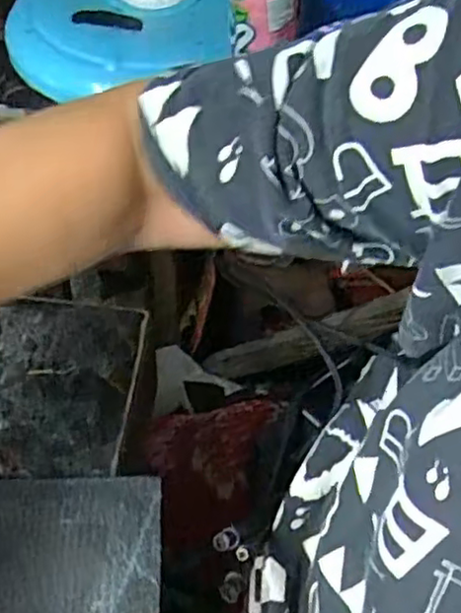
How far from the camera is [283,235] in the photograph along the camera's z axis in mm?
296

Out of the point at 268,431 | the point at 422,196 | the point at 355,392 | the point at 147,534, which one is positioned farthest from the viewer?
the point at 268,431

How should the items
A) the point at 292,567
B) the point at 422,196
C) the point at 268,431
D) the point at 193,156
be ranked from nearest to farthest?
the point at 422,196, the point at 193,156, the point at 292,567, the point at 268,431

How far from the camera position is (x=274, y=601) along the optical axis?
0.385 meters

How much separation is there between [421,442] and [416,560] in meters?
0.052

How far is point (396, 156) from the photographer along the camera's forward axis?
0.823 feet

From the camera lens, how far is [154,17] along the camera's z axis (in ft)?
2.435

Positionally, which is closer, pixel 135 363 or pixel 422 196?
pixel 422 196

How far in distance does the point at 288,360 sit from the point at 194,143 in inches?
33.44

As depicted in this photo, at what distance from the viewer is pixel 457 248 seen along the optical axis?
0.902 feet

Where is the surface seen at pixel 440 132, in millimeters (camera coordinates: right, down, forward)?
(74, -62, 238)

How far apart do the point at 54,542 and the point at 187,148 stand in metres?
0.204

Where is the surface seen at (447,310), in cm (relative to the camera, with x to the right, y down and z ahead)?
(10.4, 0.2, 32.3)

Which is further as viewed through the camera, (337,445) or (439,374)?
(337,445)

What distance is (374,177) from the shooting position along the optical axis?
0.860 feet

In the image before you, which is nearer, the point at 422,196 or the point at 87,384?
the point at 422,196

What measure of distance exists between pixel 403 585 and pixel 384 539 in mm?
20

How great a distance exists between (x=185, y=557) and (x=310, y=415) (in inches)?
6.21

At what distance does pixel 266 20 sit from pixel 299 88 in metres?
0.371

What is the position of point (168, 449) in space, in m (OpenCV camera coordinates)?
(-0.057, 0.132, 0.621)

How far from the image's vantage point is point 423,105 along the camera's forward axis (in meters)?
0.238

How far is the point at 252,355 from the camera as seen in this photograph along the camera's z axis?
1133 millimetres

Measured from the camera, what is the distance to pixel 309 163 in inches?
10.53
